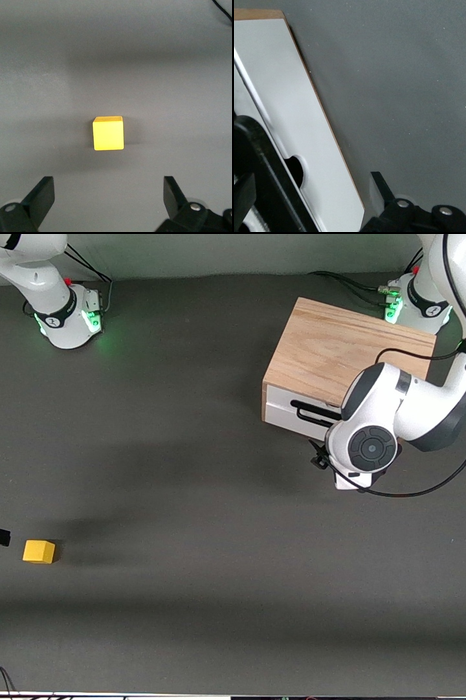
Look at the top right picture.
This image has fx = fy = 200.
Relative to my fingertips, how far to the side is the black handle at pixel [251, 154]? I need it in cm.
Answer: 4.5 left
